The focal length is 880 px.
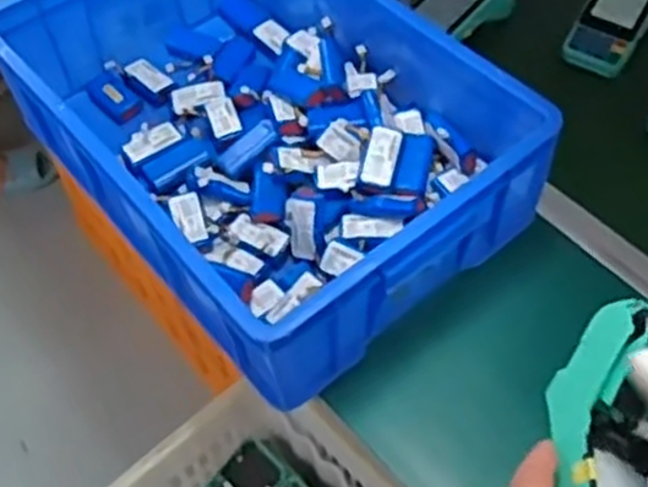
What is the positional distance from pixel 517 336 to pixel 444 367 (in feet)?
0.263

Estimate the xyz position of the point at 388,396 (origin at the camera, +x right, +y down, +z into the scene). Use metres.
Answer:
(0.060, 0.141, 0.823)

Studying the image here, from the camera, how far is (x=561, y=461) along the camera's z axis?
1.351 feet

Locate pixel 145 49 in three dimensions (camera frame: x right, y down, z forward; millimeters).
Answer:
(-219, -237, 1071)

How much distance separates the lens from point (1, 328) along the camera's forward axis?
6.353 ft

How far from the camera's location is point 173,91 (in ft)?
3.373

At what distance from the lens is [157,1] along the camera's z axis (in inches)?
41.72

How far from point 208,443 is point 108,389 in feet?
3.379

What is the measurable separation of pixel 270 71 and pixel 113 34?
19.3 cm

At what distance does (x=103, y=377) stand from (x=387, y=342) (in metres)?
1.293

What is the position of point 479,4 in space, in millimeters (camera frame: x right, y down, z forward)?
(189, -291, 1059)

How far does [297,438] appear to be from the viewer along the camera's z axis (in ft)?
3.493

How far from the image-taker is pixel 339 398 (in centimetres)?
81.7

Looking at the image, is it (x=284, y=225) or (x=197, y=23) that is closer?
(x=284, y=225)

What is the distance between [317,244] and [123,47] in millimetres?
383

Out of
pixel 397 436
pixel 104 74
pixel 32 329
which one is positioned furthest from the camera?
pixel 32 329

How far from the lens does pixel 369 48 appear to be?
0.972 m

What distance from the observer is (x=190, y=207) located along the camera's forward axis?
899 millimetres

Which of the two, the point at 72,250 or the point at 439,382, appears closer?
the point at 439,382

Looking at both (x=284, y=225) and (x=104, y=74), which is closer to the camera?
(x=284, y=225)

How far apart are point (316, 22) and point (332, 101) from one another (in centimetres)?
15.7

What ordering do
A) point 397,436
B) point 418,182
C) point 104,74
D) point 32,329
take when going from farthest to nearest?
1. point 32,329
2. point 104,74
3. point 418,182
4. point 397,436

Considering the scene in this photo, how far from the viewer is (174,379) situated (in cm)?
210.3
